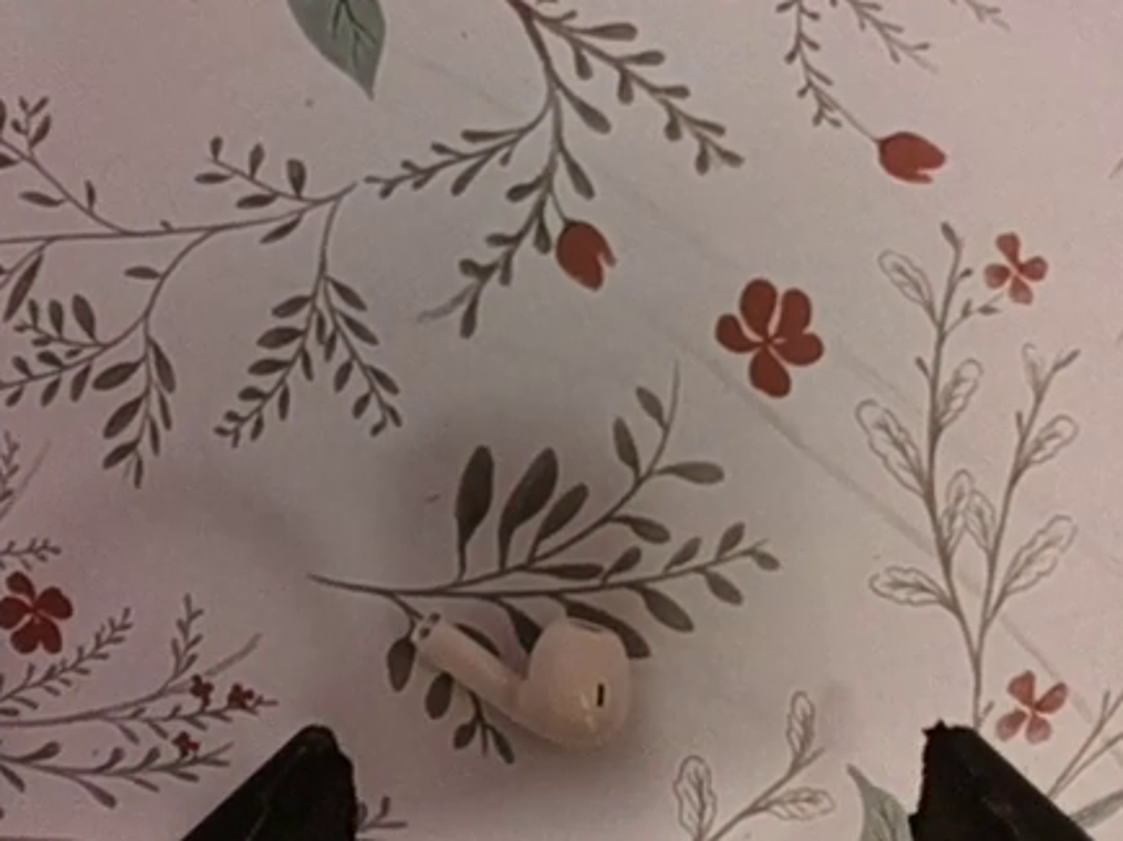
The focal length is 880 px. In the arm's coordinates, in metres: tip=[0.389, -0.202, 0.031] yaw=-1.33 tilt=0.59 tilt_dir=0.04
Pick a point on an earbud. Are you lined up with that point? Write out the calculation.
Earbud: pixel (570, 697)
Where the gripper would land: (618, 725)
Gap right in the image ~ -0.006 m
Gap up in the image ~ 0.005 m
Image right, in the arm's axes = (cos(yaw), sin(yaw)) = (cos(-1.33), sin(-1.33)) = (0.238, -0.971)
Image up, in the arm's axes = (-sin(yaw), cos(yaw)) = (0.971, 0.238)
Move = gap right * image right + gap up * image up = -0.006 * (0.238, -0.971) + 0.005 * (0.971, 0.238) = (0.003, 0.007) m
Target = tip + move = (0.389, -0.202) + (0.003, 0.007) = (0.392, -0.195) m
Distance to move = sqrt(0.003**2 + 0.007**2) = 0.008 m
Lined up (within 0.02 m)? 0.008 < 0.02, so yes
